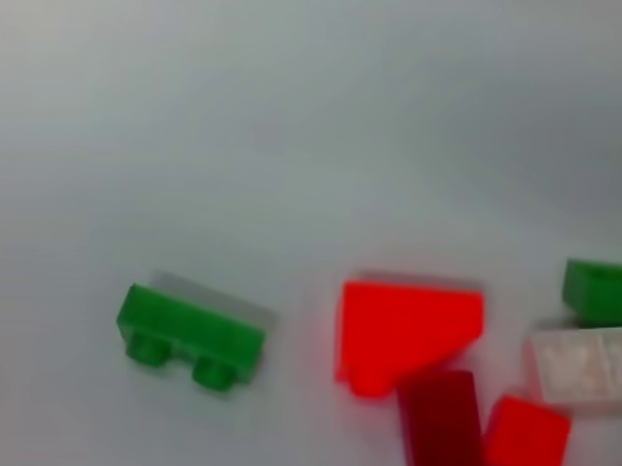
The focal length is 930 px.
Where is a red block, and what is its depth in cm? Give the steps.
Location: (527, 434)
Endpoints: (488, 430), (562, 455)
Apparent span = √((562 - 488)² + (455 - 430)²) = 78 px
Actual span ≈ 1.7 cm
Depth = focal length × actual span / apparent span = 930 × 1.7 / 78 = 20.3 cm
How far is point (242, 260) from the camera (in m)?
0.223
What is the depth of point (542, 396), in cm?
20.9
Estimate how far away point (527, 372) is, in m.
0.217
